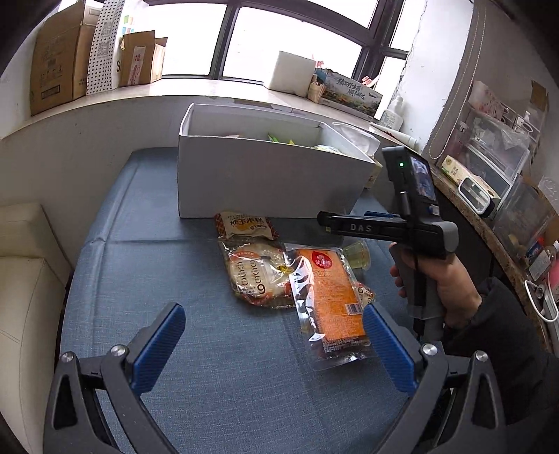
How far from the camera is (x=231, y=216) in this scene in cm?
28.1

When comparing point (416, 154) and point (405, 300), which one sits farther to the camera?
point (405, 300)

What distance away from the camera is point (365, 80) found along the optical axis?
2.297 ft

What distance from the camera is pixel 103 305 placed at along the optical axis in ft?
0.538

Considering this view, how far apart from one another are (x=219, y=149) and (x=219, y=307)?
0.173 m

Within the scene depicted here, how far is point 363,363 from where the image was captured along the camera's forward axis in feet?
0.642

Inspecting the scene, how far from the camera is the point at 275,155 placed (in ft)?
0.818

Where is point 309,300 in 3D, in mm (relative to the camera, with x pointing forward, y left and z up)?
(209, -33, -59)

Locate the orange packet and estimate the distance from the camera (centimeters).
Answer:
(332, 297), 21.1 centimeters

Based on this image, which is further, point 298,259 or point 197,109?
point 197,109

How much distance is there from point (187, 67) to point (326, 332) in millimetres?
1085

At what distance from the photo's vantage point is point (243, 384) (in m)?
0.159

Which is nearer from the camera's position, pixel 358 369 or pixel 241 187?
pixel 358 369

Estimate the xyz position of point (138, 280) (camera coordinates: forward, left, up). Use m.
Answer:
(0.198, 0.151, -0.042)

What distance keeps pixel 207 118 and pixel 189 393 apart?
0.434 meters

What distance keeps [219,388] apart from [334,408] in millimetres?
110

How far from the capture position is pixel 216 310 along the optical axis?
20.4 centimetres

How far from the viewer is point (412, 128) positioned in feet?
2.115
